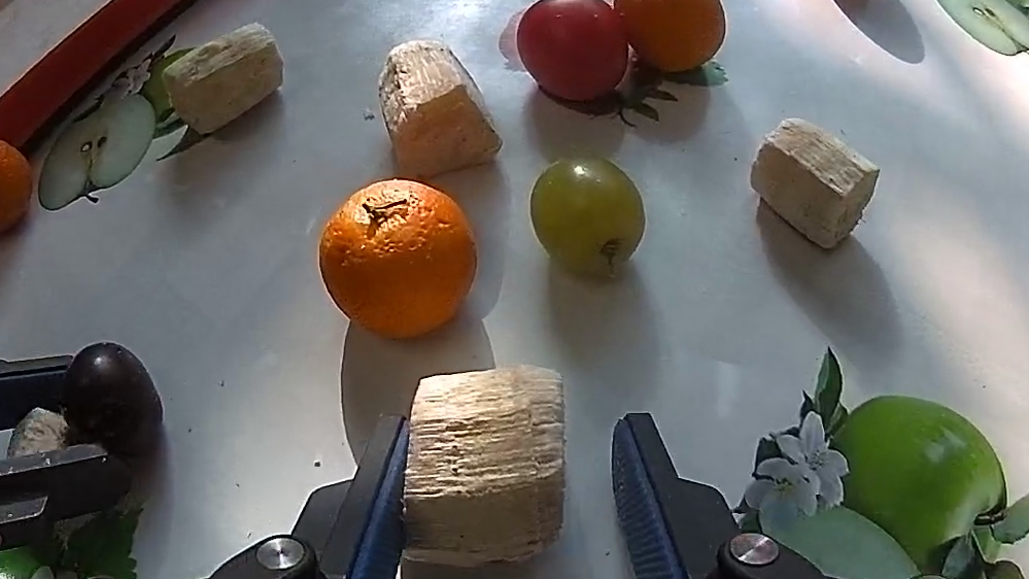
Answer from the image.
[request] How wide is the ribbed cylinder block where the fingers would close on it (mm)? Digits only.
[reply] 26
